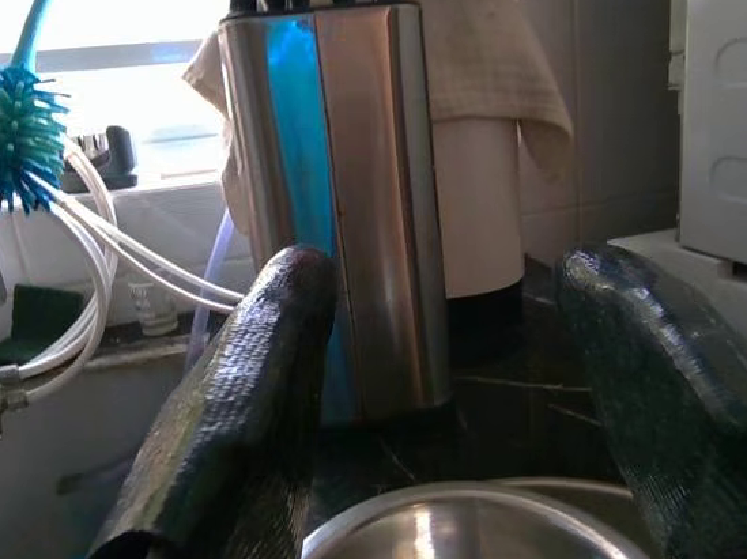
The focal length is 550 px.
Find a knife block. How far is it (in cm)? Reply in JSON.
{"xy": [336, 196], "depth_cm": 29.1}
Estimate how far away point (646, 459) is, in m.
0.071
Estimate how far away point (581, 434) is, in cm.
30.0
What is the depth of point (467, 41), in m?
0.399
